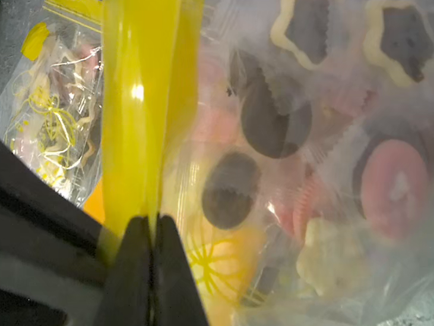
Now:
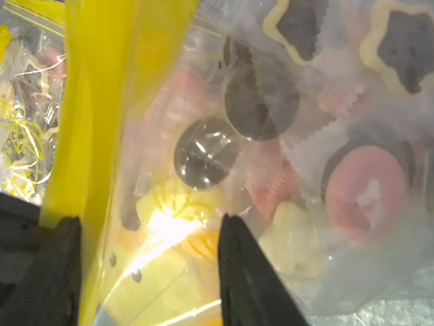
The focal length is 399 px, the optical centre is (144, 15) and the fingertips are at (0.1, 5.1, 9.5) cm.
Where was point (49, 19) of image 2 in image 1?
[84, 15]
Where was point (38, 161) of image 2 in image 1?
[69, 148]
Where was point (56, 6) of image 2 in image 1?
[91, 3]
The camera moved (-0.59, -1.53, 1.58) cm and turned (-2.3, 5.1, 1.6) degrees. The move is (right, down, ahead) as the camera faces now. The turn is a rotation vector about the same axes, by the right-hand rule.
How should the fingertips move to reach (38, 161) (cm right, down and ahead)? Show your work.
In image 1: (69, 148)
Lens distortion: small
Corrected for the turn = (69, 148) rotated by (2.3, -5.1, -1.6) degrees = (36, 135)
Shift in y = 135 − 161 = -26 px
Pixels from centre = 135 − 15 = 120 px
Depth = (focal length × move down − pixels from centre × move ahead) ÷ shift = (399 × (-1.53) − 120 × 1.58) ÷ (-26) = (-610.47 − 189.6) ÷ (-26) = -800.07 ÷ (-26) = 30.8 cm
Right of the camera ≈ -8.2 cm
Down from the camera ≈ 10.5 cm
Offset = (right, down, depth) − fingertips = (-8.2, 10.5, 30.8) − (0.1, 5.1, 9.5) = (-8.3, 5.4, 21.3) cm
Between the fingers? no
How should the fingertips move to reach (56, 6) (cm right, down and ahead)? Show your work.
In image 1: (91, 3)
Lens distortion: small
Corrected for the turn = (91, 3) rotated by (2.3, -5.1, -1.6) degrees = (54, -11)
Shift in y = -11 − 6 = -17 px
Pixels from centre = -11 − 15 = -26 px
Depth = (focal length × move down − pixels from centre × move ahead) ÷ shift = (399 × (-1.53) − (-26) × 1.58) ÷ (-17) = (-610.47 − (-41.08)) ÷ (-17) = -569.39 ÷ (-17) = 33.5 cm
Right of the camera = (x − centre x) × depth ÷ focal length = (56 − 144) × 33.5 ÷ 399 = -7.4 cm
Down from the camera = (y − centre y) × depth ÷ focal length = (6 − 15) × 33.5 ÷ 399 = -0.8 cm
Offset = (right, down, depth) − fingertips = (-7.4, -0.8, 33.5) − (0.1, 5.1, 9.5) = (-7.5, -5.9, 24.0) cm
Between the fingers? no
